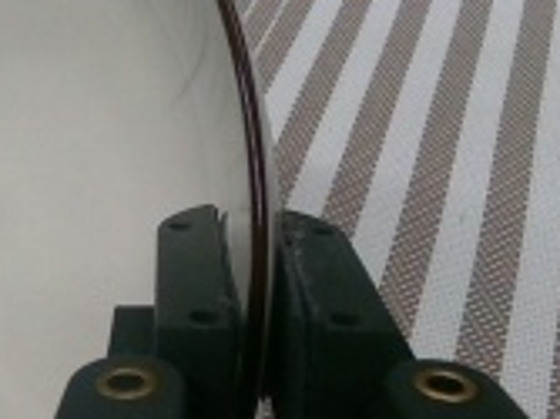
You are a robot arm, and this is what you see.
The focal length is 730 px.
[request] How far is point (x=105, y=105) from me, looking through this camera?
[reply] About 14.3 cm
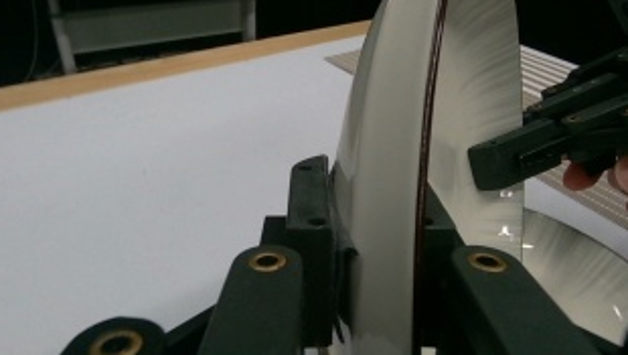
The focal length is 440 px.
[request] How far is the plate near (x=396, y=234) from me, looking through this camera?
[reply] About 7.4 cm
